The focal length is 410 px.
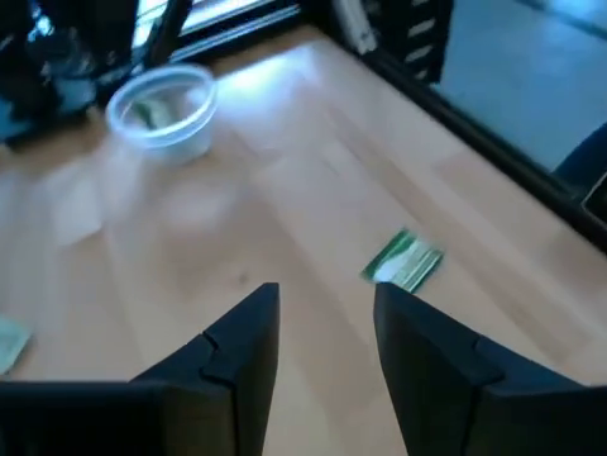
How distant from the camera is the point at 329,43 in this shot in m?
0.509

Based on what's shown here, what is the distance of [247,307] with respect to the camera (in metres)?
0.086

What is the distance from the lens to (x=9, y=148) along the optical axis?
0.461 m

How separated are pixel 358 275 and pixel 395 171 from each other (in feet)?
0.365

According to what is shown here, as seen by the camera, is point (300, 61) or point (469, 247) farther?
point (300, 61)

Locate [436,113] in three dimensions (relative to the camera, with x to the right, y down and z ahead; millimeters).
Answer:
(130, -112, 404)

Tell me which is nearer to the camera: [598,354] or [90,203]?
[598,354]

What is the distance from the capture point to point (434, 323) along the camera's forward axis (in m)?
0.082

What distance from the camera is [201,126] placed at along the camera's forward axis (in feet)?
1.271

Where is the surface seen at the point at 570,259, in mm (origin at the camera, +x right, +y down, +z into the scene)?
(192, 22, 297)

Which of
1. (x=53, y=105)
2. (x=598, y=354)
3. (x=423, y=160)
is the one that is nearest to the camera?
(x=598, y=354)

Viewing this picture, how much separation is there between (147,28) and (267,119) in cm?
22.3

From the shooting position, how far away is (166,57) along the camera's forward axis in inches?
18.81

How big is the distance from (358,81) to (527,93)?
1432 millimetres

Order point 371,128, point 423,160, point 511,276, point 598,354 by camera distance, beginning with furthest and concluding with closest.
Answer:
point 371,128 > point 423,160 > point 511,276 > point 598,354

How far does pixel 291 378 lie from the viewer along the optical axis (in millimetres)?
269

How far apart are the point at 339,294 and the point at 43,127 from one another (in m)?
0.394

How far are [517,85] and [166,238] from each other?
168.6 centimetres

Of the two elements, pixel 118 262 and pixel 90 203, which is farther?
pixel 90 203

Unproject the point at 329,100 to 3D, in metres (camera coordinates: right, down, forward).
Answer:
(0.027, -0.136, 0.441)

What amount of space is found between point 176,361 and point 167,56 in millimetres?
493

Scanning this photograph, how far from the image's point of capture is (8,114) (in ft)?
1.507

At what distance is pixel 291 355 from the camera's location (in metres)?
0.279
